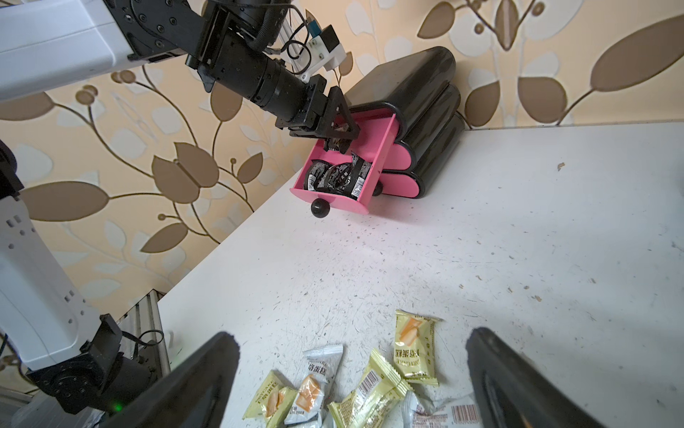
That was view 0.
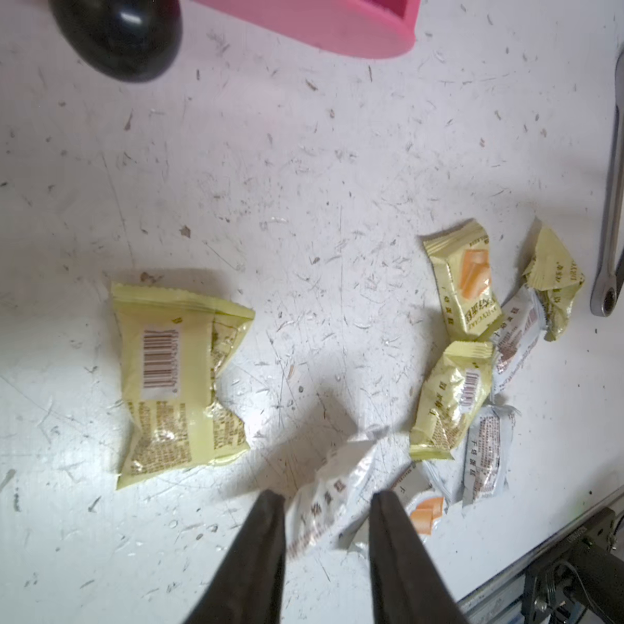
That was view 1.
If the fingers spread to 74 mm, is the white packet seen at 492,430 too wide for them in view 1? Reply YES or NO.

NO

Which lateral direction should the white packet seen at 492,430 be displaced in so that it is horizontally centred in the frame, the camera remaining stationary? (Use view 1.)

Left

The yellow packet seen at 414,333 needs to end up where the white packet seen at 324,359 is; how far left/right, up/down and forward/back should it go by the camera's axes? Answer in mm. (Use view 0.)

106 mm left, 51 mm down, 42 mm forward

